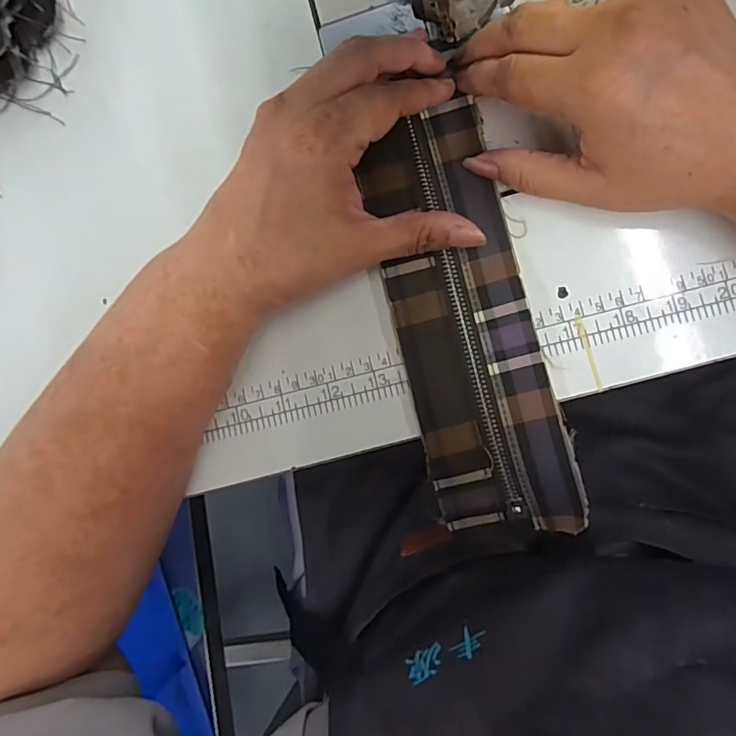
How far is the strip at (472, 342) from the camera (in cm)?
25.9
